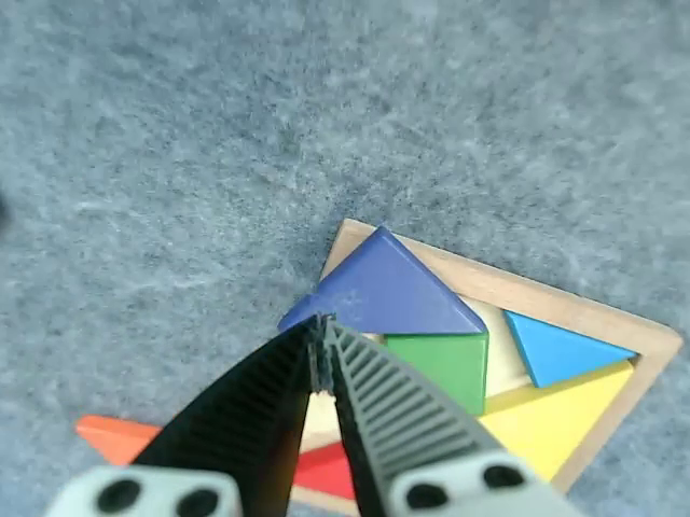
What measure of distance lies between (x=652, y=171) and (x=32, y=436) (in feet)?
0.81

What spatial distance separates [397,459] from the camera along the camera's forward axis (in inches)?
3.18

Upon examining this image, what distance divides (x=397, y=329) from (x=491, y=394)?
1.92 inches

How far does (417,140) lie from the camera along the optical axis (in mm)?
145

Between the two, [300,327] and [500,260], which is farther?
[500,260]

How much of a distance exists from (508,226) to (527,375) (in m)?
0.06

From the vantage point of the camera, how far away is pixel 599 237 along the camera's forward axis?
6.16 inches

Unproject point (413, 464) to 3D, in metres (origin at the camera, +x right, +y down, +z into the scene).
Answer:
(0.011, 0.033, 0.079)

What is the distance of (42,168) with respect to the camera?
0.15 m

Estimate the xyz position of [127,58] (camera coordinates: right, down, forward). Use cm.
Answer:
(-6.1, -5.7, 13.8)

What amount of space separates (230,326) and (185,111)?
7.5 cm

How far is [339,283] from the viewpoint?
0.499 feet

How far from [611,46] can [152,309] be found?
0.539ft

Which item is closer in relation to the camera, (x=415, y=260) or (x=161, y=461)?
(x=161, y=461)

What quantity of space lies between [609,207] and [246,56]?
0.386ft

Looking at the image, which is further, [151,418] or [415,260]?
[151,418]

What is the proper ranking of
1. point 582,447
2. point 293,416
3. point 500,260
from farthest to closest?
point 582,447, point 500,260, point 293,416

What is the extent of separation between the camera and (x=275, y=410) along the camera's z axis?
96mm

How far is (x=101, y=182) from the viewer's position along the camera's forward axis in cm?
15.3

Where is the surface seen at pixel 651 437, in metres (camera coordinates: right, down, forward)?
(0.120, 0.070, 0.191)

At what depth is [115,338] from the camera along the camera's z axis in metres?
0.18

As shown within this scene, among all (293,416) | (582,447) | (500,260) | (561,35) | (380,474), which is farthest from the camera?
(582,447)

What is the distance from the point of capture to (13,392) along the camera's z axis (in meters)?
0.19
